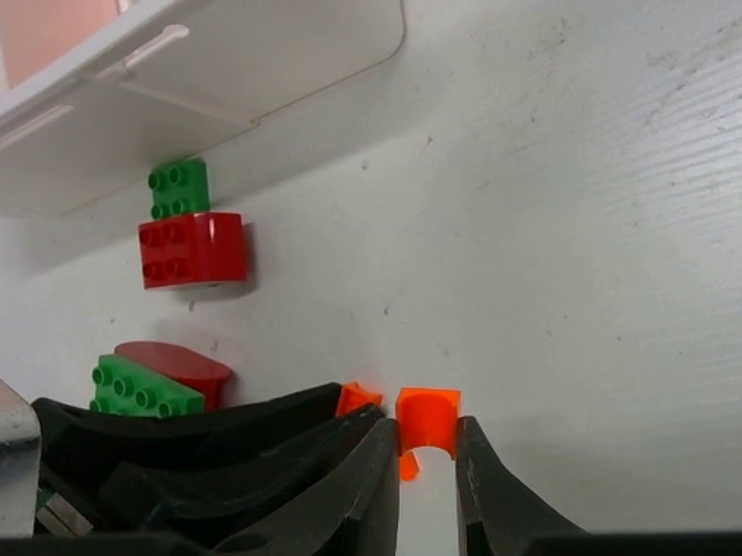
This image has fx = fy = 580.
<question>Does the red lego at 198,248 fit in 0.064 meters of space side to side? True or false?</question>
<answer>True.</answer>
<question>What's the depth of the red lego at 198,248 in this frame?</question>
<answer>Estimated at 0.265 meters.</answer>
<question>Could you estimate how far the green brick at 129,388 is from the camera?</question>
<answer>0.260 meters or so.</answer>
